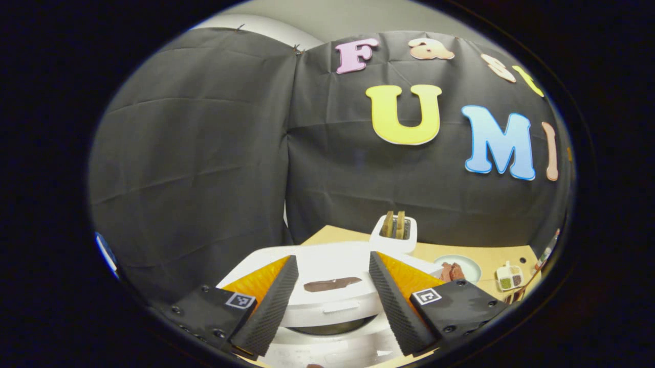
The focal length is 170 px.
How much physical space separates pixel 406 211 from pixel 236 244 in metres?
0.889

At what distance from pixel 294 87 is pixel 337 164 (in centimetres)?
65.4

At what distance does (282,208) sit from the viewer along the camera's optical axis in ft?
3.179

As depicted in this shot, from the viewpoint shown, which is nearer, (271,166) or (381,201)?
(381,201)

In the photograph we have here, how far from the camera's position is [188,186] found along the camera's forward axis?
0.538 m

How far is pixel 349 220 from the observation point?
2.676ft

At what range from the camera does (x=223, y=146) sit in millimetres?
645

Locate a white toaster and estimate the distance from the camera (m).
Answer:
(393, 236), 0.444 m

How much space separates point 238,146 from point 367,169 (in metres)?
0.640

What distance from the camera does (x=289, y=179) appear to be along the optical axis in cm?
98.6

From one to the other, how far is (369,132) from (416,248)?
620 millimetres

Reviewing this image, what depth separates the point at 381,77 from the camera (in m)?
0.594

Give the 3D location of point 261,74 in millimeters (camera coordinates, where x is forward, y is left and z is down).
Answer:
(674, 391, -748)

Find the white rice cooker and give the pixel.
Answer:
(327, 286)

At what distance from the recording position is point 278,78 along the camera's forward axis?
764 millimetres

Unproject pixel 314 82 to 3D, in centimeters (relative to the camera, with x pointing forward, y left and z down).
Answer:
(78.0, 8.5, -70.4)

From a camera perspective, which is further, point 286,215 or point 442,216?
point 286,215

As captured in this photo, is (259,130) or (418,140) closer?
(418,140)

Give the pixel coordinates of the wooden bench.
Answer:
(467, 252)

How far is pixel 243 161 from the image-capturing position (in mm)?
740
